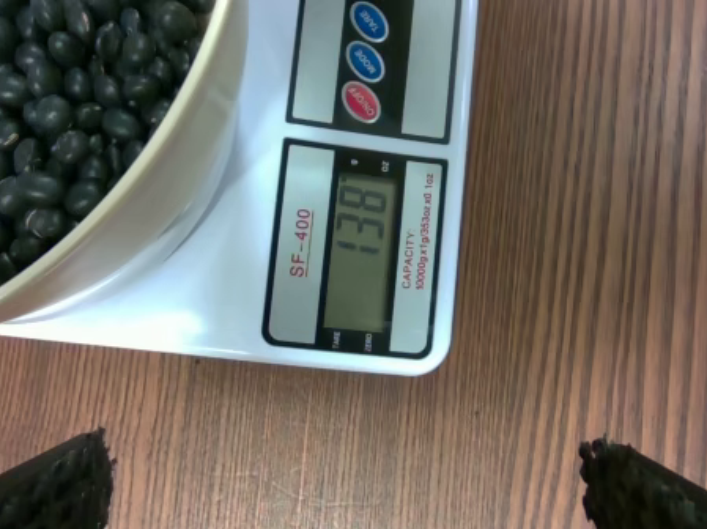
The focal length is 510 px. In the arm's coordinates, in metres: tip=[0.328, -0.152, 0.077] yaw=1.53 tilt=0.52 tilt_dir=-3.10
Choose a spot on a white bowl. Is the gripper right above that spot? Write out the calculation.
White bowl: pixel (167, 183)
Where the gripper would land: (368, 395)
Gap right in the image ~ -0.037 m
Gap up in the image ~ 0.054 m
Image right, in the arm's axes = (cos(yaw), sin(yaw)) = (cos(1.53), sin(1.53)) = (0.041, 0.999)
Image up, in the arm's axes = (-sin(yaw), cos(yaw)) = (-0.999, 0.041)
Move = gap right * image right + gap up * image up = -0.037 * (0.041, 0.999) + 0.054 * (-0.999, 0.041) = (-0.055, -0.035) m
Goal = tip + move = (0.328, -0.152) + (-0.055, -0.035) = (0.273, -0.187) m
Length of the move = sqrt((-0.055)**2 + (-0.035)**2) = 0.065 m
Lined up (within 0.02 m)? 0.065 >= 0.02, so no
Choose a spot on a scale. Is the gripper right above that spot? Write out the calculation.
Scale: pixel (307, 276)
Where the gripper would land: (368, 395)
Gap right in the image ~ -0.020 m
Gap up in the image ~ 0.041 m
Image right, in the arm's axes = (cos(yaw), sin(yaw)) = (cos(1.53), sin(1.53)) = (0.041, 0.999)
Image up, in the arm's axes = (-sin(yaw), cos(yaw)) = (-0.999, 0.041)
Move = gap right * image right + gap up * image up = -0.020 * (0.041, 0.999) + 0.041 * (-0.999, 0.041) = (-0.042, -0.018) m
Goal = tip + move = (0.328, -0.152) + (-0.042, -0.018) = (0.286, -0.170) m
Length of the move = sqrt((-0.042)**2 + (-0.018)**2) = 0.046 m
Lined up (within 0.02 m)? 0.046 >= 0.02, so no
